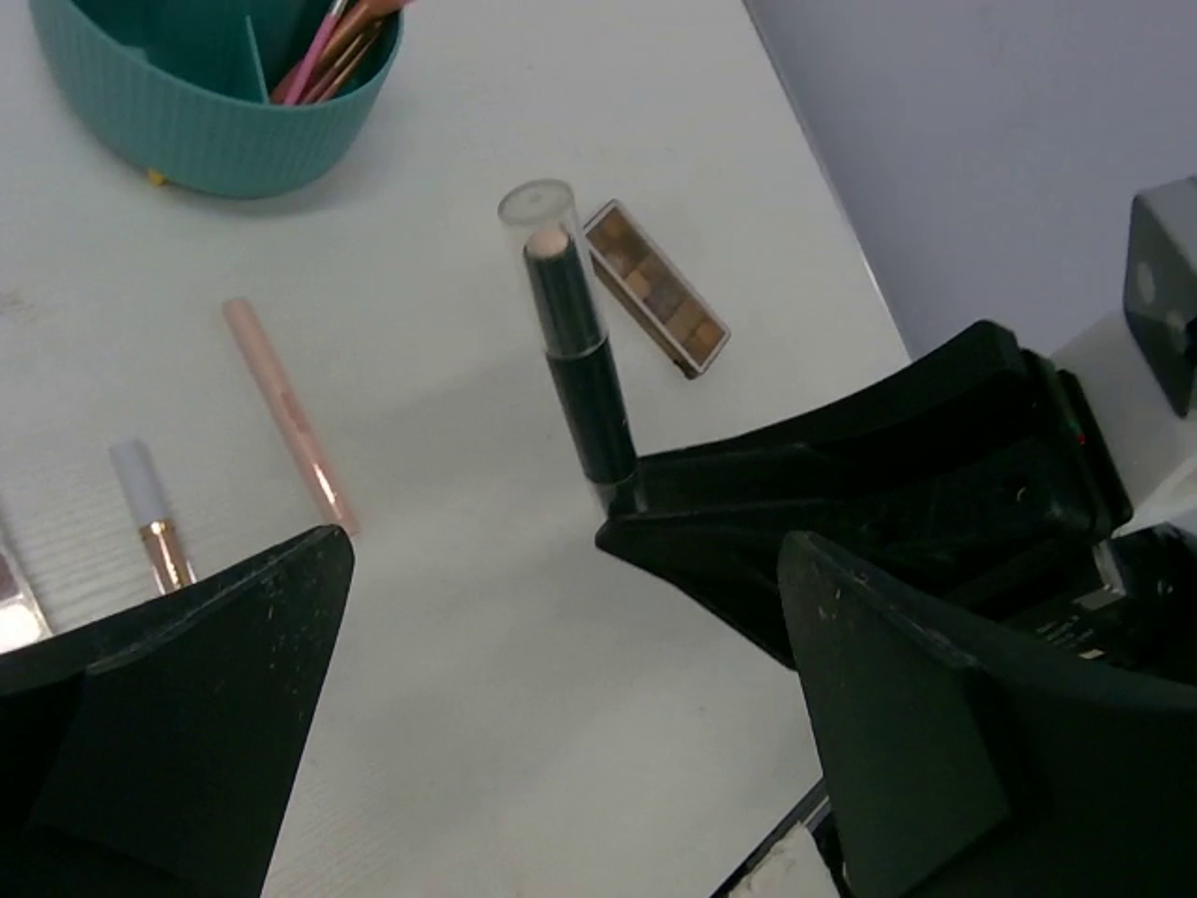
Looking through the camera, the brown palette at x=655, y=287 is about 51.2 centimeters away.
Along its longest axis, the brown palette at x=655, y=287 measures 13.0 centimeters.
